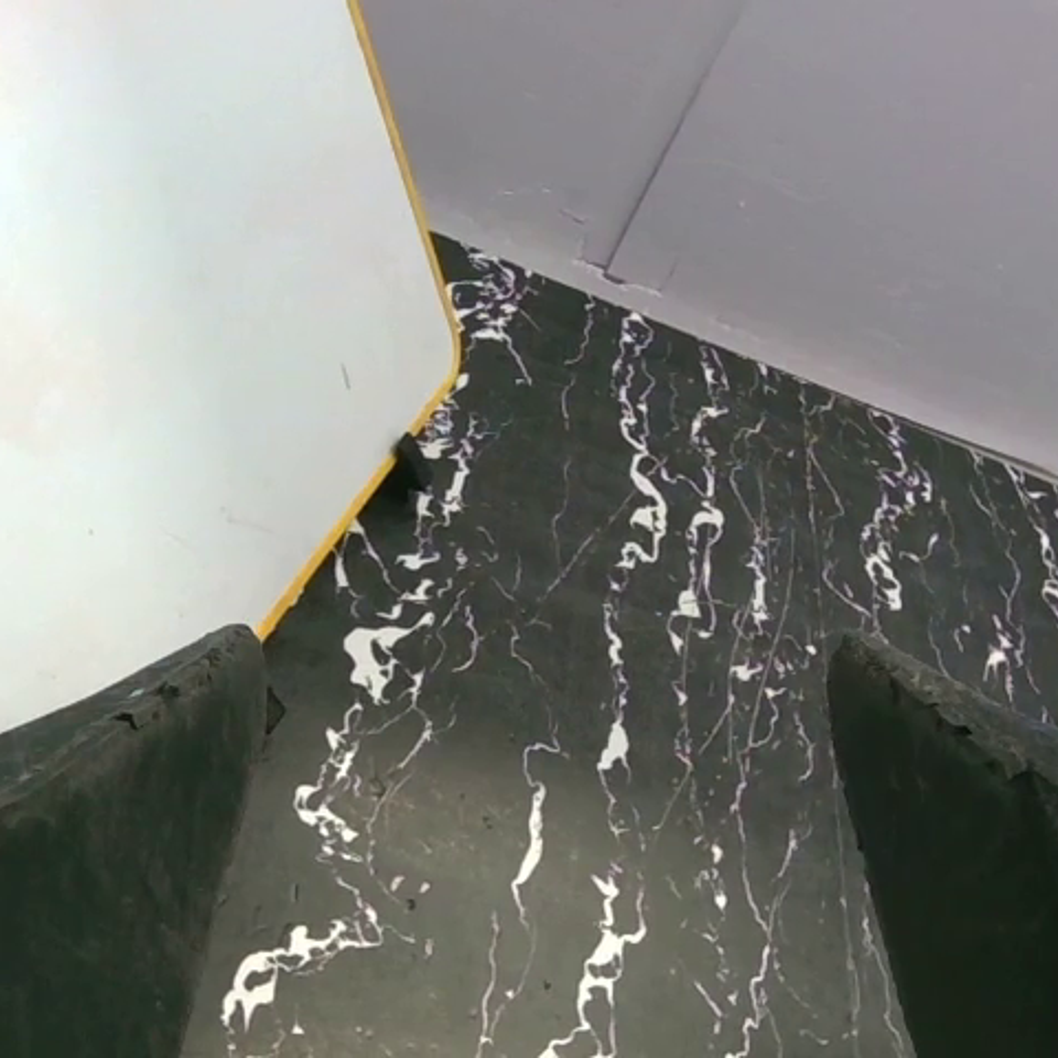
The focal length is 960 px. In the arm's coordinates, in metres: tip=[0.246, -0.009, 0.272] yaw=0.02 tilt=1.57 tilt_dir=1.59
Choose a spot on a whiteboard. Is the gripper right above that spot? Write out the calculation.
Whiteboard: pixel (51, 340)
Where the gripper would land: (272, 1028)
Offset right in the image: about -0.123 m
Offset up in the image: about 0.159 m
Image right, in the arm's axes = (cos(yaw), sin(yaw)) = (cos(0.02), sin(0.02)) = (1.000, 0.020)
Image up, in the arm's axes = (-sin(yaw), cos(yaw)) = (-0.020, 1.000)
Move = offset right * image right + offset up * image up = -0.123 * (1.000, 0.020) + 0.159 * (-0.020, 1.000) = (-0.126, 0.157) m
New position = tip + move = (0.246, -0.009) + (-0.126, 0.157) = (0.120, 0.148) m
Distance to move = sqrt((-0.126)^2 + 0.157^2) = 0.201 m
Lined up (within 0.02 m)? 0.201 >= 0.02, so no
